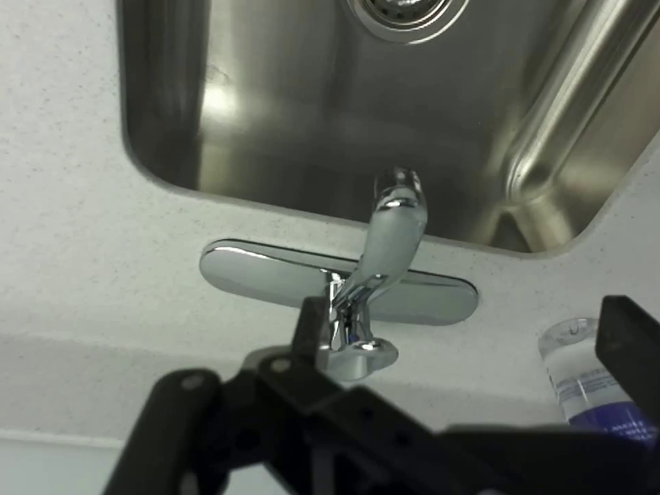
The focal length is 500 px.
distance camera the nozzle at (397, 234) 237mm
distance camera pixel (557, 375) 483mm
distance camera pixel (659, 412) 124mm
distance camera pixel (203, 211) 409mm
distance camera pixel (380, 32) 466mm
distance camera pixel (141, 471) 86mm
